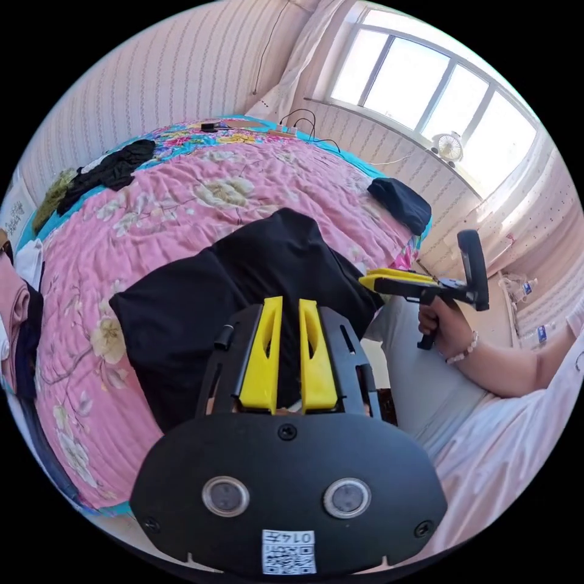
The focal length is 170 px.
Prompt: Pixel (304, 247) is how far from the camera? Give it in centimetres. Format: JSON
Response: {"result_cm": 31.1}

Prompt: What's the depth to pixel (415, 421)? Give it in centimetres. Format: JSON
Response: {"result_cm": 20.4}

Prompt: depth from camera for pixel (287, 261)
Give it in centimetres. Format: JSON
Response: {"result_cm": 29.2}

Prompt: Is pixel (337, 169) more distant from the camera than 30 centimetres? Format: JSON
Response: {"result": true}

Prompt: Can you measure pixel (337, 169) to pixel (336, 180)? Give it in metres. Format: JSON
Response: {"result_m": 0.152}

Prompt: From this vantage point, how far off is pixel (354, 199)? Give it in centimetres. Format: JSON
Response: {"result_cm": 49.9}

